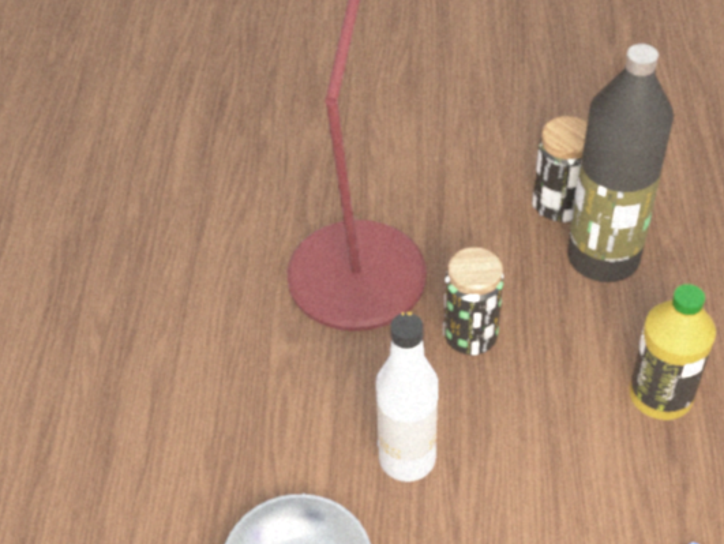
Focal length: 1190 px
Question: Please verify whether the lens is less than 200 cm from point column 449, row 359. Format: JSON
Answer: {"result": true}

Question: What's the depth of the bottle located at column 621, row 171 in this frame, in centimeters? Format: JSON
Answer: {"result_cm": 127}

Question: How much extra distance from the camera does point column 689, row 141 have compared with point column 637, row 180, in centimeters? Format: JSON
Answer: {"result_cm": 28}

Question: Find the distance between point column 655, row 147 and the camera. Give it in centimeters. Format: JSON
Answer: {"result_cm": 125}

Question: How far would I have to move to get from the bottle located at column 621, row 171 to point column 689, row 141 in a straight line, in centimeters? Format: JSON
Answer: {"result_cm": 33}

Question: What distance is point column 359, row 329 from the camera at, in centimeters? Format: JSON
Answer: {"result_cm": 137}

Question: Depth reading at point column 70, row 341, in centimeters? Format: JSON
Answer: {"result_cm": 138}

